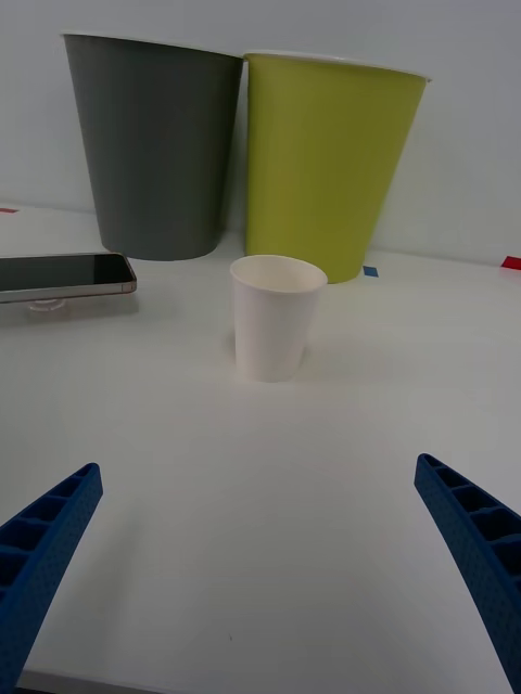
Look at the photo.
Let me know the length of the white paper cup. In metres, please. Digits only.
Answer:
0.100
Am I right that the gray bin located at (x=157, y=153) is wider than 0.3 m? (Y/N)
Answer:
N.
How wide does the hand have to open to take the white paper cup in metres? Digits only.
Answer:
0.059
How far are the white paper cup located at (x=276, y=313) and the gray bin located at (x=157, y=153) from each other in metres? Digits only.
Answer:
0.279
